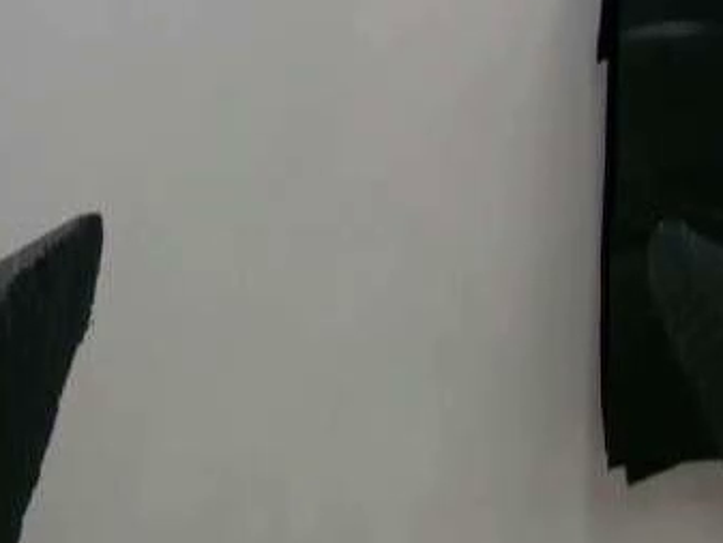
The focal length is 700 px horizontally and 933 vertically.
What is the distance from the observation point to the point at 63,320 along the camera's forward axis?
10.5 centimetres

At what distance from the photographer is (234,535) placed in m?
0.57

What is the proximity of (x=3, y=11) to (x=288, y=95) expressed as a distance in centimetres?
20.6

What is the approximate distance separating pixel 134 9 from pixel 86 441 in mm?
260

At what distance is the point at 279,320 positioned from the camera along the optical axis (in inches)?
20.88

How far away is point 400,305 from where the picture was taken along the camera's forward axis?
0.53 m

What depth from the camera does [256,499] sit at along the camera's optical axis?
56.7cm

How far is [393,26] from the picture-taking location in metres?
0.48

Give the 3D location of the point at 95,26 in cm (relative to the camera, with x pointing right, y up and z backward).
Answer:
(-18.7, 12.8, -47.2)

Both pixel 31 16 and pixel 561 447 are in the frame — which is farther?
pixel 561 447

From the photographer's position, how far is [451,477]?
56.9cm

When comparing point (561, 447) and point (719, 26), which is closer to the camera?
point (719, 26)

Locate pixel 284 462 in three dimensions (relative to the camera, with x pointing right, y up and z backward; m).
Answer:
(-0.063, -0.115, -0.560)

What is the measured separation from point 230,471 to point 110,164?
0.21 metres

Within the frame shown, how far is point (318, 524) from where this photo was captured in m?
0.57

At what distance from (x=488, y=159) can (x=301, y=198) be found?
0.449ft

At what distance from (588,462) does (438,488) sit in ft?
0.39

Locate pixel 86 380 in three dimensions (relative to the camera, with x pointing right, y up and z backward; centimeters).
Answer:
(-21.7, -6.5, -53.7)

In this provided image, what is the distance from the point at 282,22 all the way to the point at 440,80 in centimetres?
11.6

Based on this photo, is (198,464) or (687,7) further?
(198,464)

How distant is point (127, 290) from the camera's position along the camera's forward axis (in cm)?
51.9
